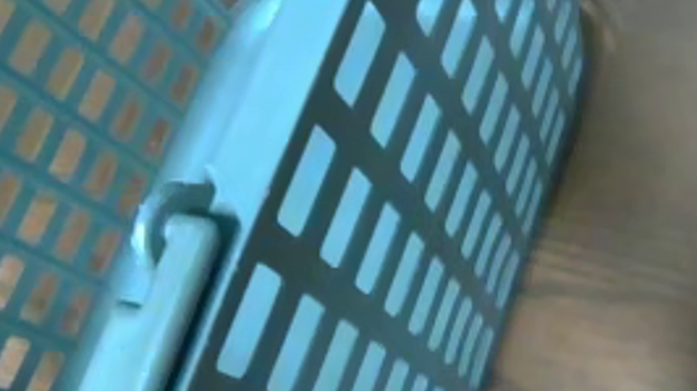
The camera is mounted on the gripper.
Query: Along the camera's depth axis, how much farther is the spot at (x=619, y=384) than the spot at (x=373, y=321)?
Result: approximately 0.144 m
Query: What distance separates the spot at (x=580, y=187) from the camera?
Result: approximately 0.436 m
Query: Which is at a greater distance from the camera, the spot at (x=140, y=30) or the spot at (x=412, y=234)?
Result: the spot at (x=140, y=30)
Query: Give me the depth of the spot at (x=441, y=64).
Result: approximately 0.251 m
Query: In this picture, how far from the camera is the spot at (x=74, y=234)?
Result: approximately 0.468 m
